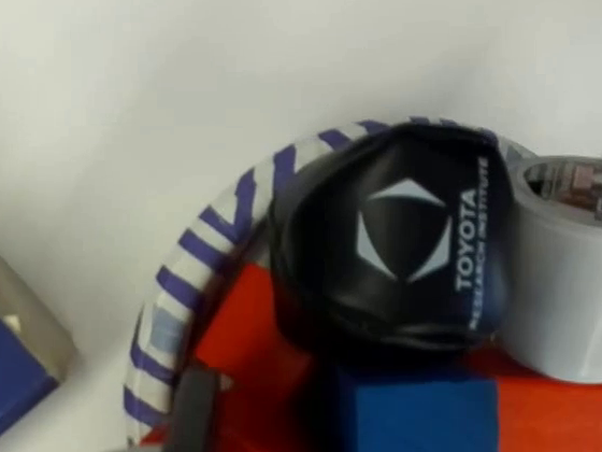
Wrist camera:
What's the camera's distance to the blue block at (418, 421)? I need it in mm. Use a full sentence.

Along the camera's viewing axis, the blue block at (418, 421) is 169 mm out.

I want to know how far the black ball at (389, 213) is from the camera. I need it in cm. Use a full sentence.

From the lens, the black ball at (389, 213) is about 16.6 cm away.

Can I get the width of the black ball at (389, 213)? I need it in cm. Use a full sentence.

The true width of the black ball at (389, 213) is 5.1 cm.

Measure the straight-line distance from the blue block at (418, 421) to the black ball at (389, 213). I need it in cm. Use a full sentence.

The segment joining the blue block at (418, 421) and the black ball at (389, 213) has a length of 4.5 cm.

